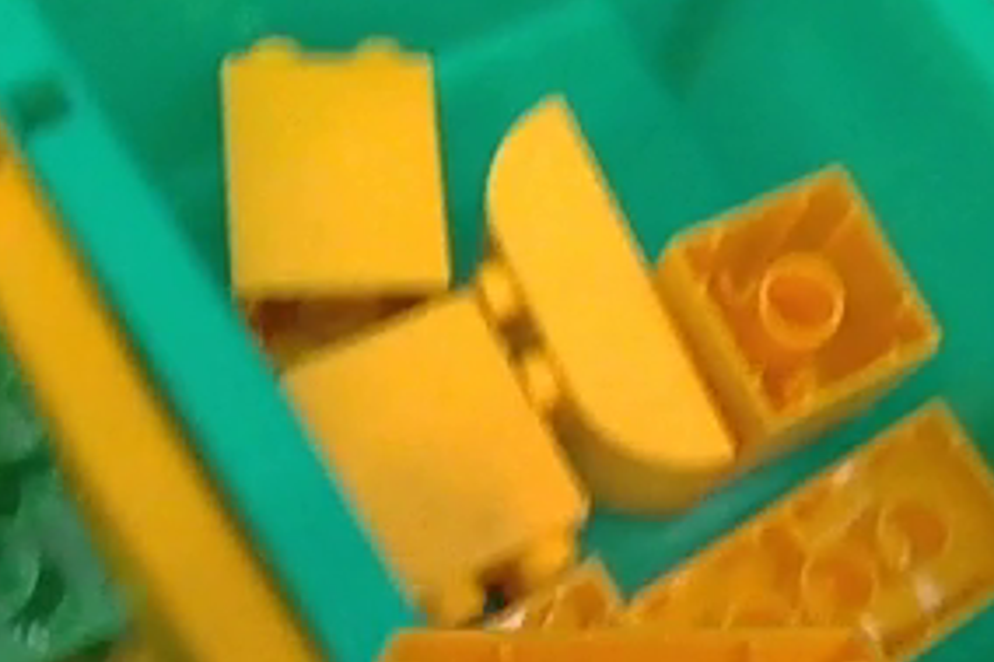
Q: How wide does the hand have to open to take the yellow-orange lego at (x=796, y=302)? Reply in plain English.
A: To fit around the yellow-orange lego at (x=796, y=302), the fingers should spread 3.5 centimeters.
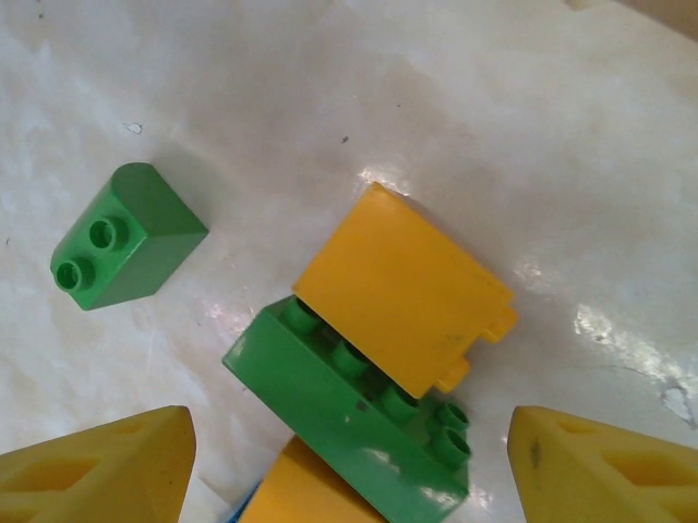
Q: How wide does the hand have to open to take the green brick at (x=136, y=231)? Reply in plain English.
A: To fit around the green brick at (x=136, y=231), the fingers should spread 4.3 centimeters.
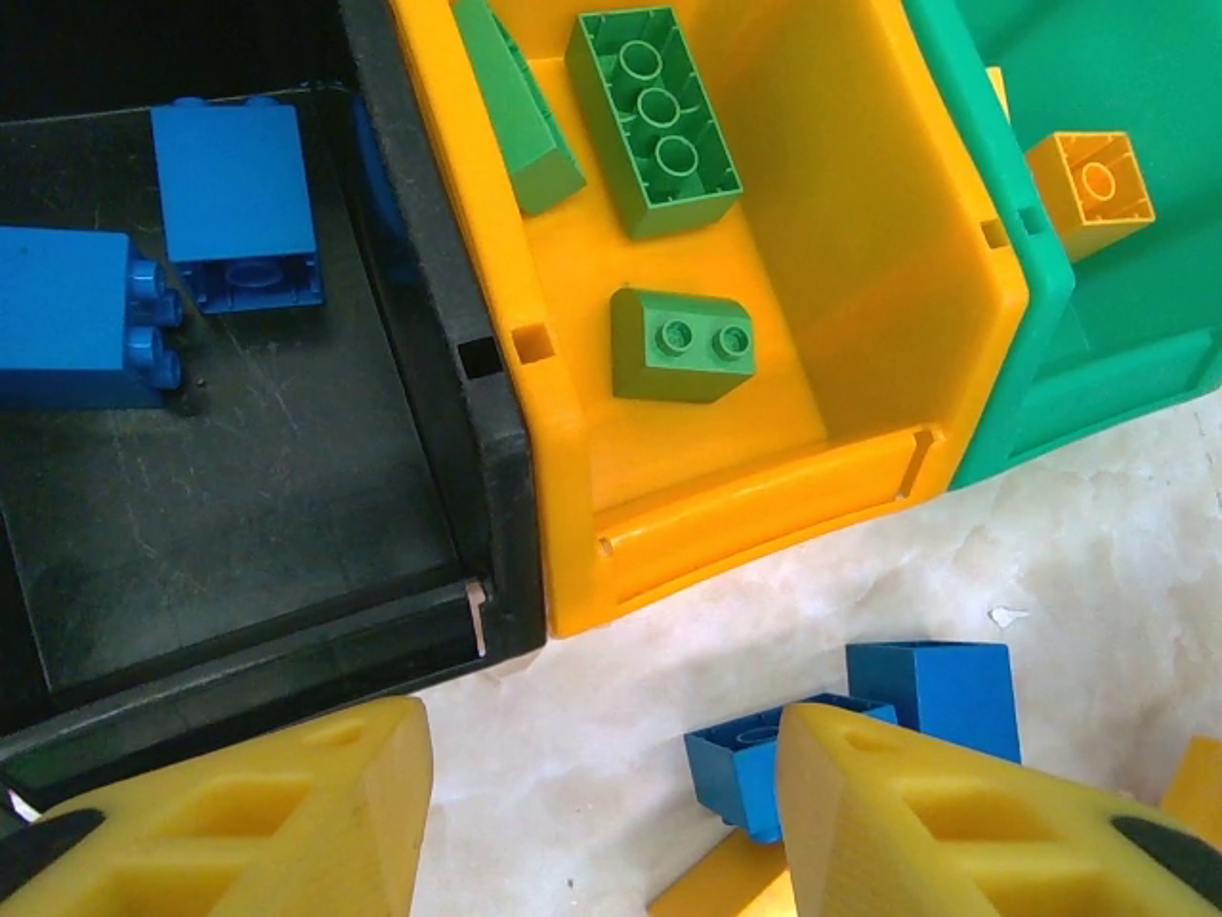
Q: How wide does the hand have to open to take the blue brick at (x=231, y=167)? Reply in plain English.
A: To fit around the blue brick at (x=231, y=167), the fingers should spread 3.1 centimeters.
